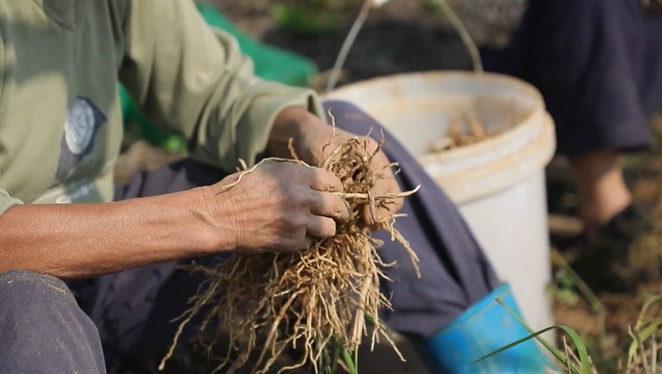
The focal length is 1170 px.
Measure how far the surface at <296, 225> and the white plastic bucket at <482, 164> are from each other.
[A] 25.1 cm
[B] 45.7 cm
[B] 45.7 cm
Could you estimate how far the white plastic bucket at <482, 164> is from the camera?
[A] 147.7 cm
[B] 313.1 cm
[A] 147.7 cm
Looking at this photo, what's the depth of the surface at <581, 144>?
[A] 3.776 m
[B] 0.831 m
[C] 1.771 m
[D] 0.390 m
[C] 1.771 m
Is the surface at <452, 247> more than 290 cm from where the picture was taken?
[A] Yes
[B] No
[B] No
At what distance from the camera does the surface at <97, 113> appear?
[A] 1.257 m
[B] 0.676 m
[A] 1.257 m
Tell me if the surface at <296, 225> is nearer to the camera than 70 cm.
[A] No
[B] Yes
[A] No
